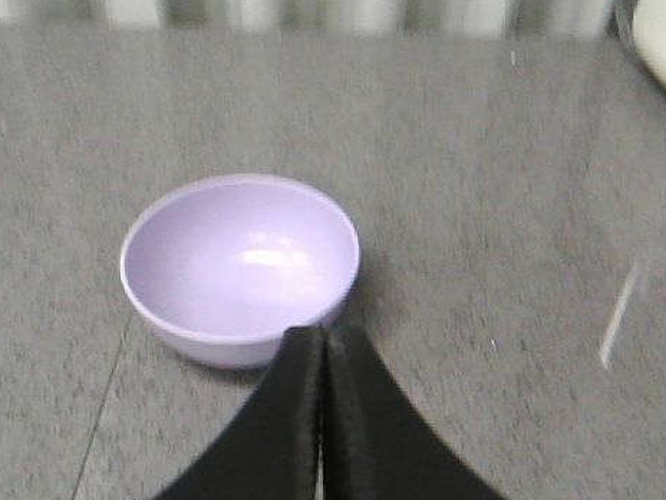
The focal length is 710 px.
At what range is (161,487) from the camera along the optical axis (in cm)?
35.8

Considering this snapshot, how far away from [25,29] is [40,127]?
204 mm

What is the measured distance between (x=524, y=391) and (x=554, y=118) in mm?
298

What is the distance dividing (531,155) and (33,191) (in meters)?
0.385

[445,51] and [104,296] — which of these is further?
[445,51]

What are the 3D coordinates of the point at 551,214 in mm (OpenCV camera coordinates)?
(158, -26, 518)

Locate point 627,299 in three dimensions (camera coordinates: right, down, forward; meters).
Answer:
(0.186, 0.031, 0.457)

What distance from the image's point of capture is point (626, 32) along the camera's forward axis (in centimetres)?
69.6

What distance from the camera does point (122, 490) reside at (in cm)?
35.7

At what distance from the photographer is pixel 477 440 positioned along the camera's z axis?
15.03 inches

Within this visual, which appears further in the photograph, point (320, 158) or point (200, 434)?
point (320, 158)

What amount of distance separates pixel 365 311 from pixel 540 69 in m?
0.367

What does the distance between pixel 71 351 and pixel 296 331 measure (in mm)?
338

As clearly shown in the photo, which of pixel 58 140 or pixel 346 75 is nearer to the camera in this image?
pixel 58 140

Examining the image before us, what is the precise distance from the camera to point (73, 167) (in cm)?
54.7

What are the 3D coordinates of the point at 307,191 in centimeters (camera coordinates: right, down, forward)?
(-1.5, -3.6, 43.6)

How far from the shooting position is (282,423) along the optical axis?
0.087m

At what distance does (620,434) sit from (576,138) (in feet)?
0.931

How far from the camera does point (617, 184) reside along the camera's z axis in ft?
1.789

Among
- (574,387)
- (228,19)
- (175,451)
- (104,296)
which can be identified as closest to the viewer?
(175,451)

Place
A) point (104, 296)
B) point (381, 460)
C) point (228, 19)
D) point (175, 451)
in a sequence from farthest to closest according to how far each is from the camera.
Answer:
point (228, 19) > point (104, 296) > point (175, 451) > point (381, 460)

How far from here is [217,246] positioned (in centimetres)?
44.8

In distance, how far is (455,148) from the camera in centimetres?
57.7
